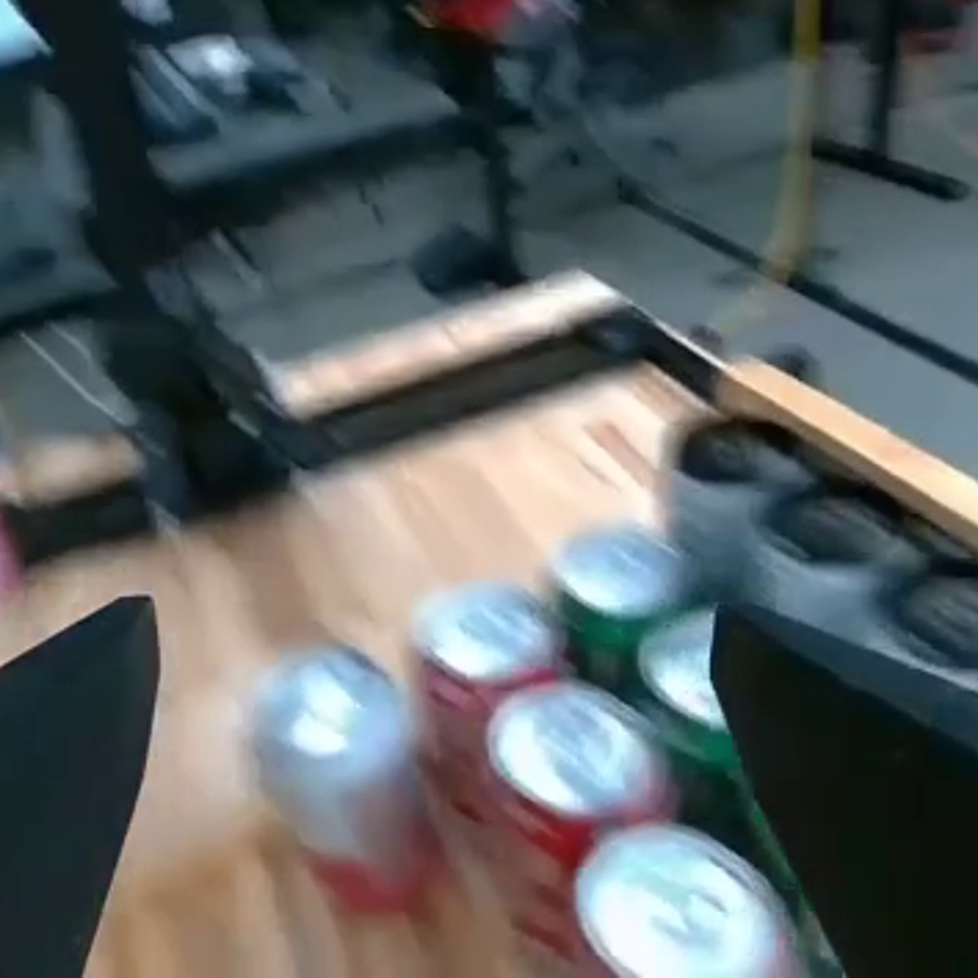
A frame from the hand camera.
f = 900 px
- Give me the in-plane correction for aiming the gripper at the red can @ (581, 769).
A: left 0.06 m and down 0.15 m
B: right 0.06 m and down 0.15 m
C: left 0.06 m and up 0.15 m
D: right 0.06 m and up 0.15 m
- B
- Tell me whether the silver lid @ (678, 907) is above or below the gripper axis in the wrist view, and how far.
A: up 0.15 m
B: down 0.15 m
- B
- How much reach is still needed along the approach axis to get level with the silver lid @ (678, 907)?
A: 0.06 m
B: 0.11 m
C: 0.03 m
- B
- Looking down from my wrist, is the silver lid @ (678, 907) off to my left?
A: Yes
B: No
- B
